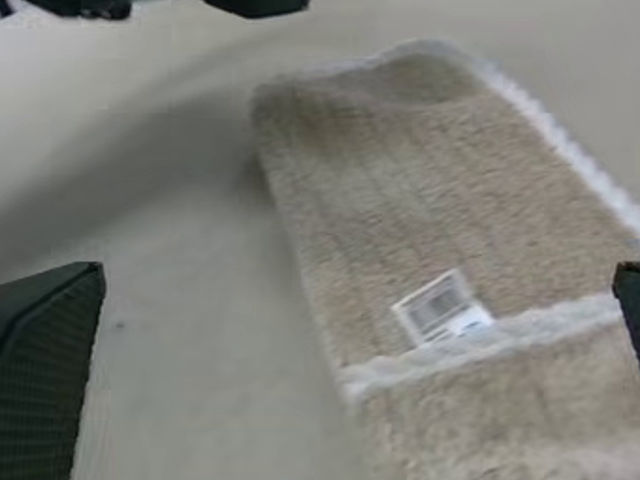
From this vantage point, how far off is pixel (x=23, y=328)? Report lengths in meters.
0.073 meters
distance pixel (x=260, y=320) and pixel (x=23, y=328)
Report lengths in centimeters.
17.7 centimeters
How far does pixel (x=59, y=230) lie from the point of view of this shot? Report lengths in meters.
0.321 meters
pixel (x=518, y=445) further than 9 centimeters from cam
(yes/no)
Yes
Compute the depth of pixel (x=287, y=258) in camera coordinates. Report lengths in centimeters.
26.7 centimeters
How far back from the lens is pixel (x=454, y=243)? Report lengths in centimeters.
24.8 centimeters
